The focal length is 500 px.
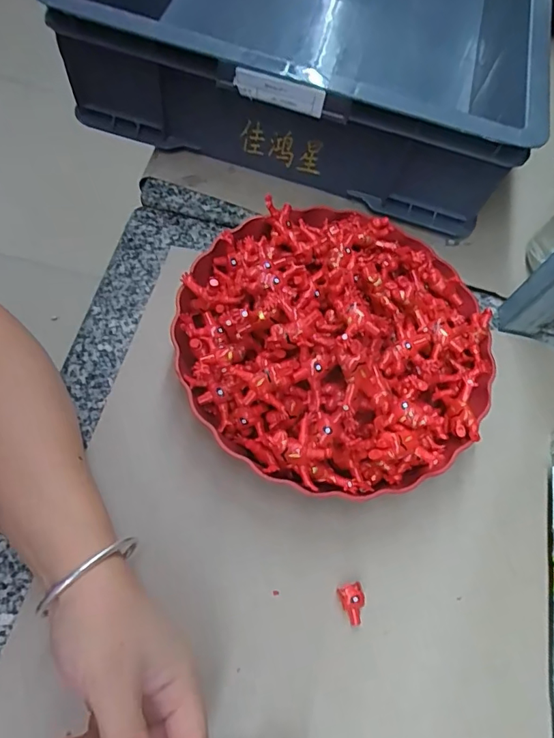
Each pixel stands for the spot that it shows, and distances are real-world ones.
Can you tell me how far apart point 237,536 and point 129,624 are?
120 millimetres

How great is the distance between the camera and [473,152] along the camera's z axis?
1.397ft

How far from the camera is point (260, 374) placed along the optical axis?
331 mm

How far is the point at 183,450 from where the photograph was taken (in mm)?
381

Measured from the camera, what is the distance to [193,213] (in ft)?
1.623

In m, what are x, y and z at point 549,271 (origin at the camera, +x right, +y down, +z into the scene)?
(0.223, -0.080, 0.412)

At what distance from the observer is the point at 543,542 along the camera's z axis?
1.237ft

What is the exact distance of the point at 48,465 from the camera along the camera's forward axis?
0.297m

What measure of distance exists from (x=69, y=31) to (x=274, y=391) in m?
0.334

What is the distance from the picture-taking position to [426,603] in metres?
0.357

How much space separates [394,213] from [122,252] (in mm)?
267

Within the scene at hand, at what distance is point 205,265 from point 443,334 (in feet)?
0.651

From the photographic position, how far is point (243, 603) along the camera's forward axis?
344 millimetres

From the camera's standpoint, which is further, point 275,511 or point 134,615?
point 275,511

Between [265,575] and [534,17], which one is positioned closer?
[265,575]

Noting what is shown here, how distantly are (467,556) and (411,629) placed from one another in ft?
0.222

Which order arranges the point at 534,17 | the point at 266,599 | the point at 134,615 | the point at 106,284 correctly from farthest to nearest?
the point at 534,17 > the point at 106,284 > the point at 266,599 > the point at 134,615

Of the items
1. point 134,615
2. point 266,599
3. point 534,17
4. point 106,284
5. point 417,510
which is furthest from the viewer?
point 534,17

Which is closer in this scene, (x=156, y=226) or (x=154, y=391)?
(x=154, y=391)

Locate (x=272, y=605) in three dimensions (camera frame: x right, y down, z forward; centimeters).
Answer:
(-0.3, 16.2, 34.5)

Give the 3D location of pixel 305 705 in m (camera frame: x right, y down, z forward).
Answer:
(0.018, 0.216, 0.324)

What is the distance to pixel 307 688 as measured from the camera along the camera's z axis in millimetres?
328

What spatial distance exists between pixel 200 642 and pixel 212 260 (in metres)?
0.282
